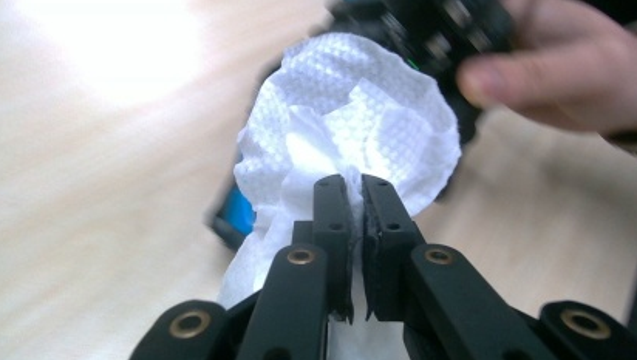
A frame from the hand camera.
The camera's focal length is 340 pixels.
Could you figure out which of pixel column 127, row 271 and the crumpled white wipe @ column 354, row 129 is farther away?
pixel column 127, row 271
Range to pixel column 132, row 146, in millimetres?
approx. 218 millimetres
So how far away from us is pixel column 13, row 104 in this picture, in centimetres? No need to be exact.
approx. 22 centimetres
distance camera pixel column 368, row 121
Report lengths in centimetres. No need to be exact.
approx. 12 centimetres
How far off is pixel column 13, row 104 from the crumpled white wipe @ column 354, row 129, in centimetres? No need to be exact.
approx. 24 centimetres
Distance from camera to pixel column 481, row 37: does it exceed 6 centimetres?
yes
